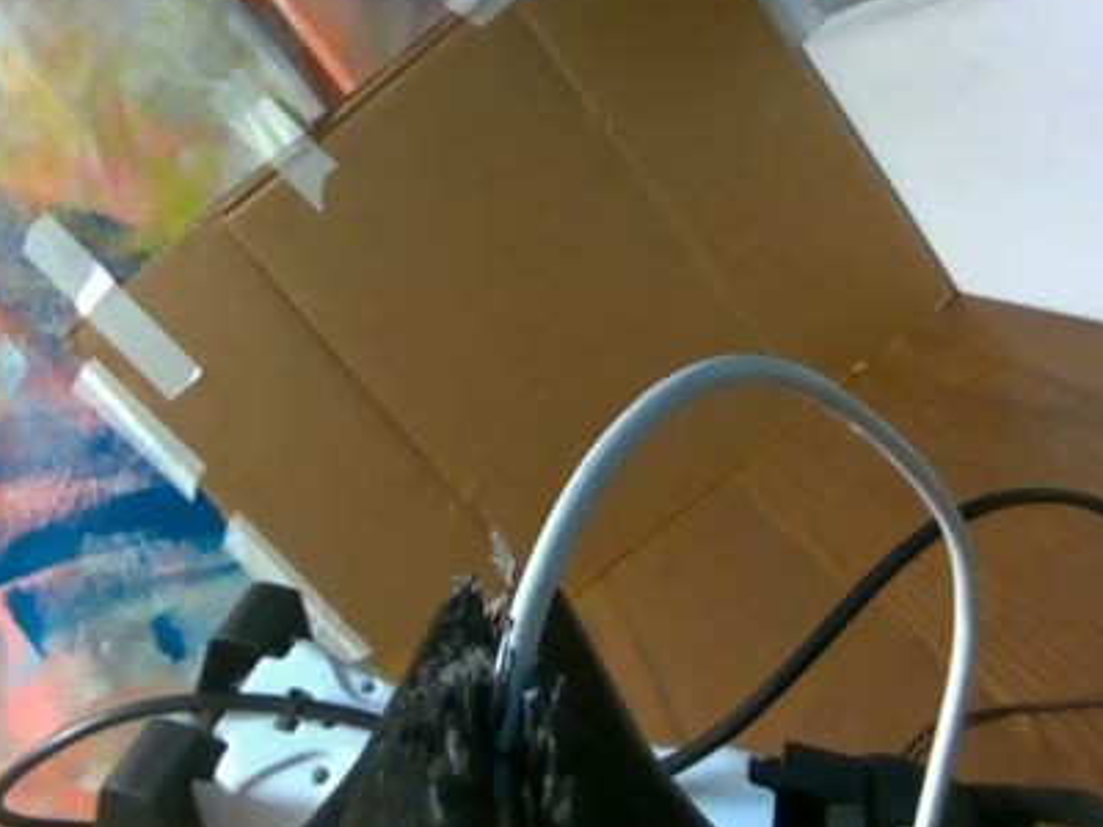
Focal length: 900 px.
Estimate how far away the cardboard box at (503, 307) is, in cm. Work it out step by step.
Physical span ≈ 80.8 cm
Edges: (232, 511), (814, 75)
Apparent span = √((814 - 232)² + (511 - 75)²) = 727 px
Distance from the camera = focal length · physical span / apparent span = 900 · 80.8 / 727 = 100.0 cm
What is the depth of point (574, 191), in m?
0.977
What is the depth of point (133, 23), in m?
0.905
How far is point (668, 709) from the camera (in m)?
0.804
